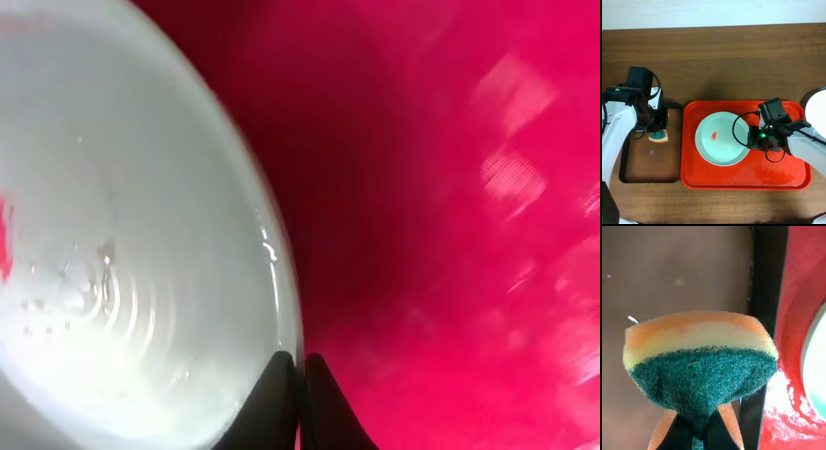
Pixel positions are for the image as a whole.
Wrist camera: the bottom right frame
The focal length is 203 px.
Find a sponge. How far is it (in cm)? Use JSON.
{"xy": [699, 369], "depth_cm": 7.0}
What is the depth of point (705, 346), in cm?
6.9
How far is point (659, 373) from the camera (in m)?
0.071
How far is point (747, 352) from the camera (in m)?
0.072
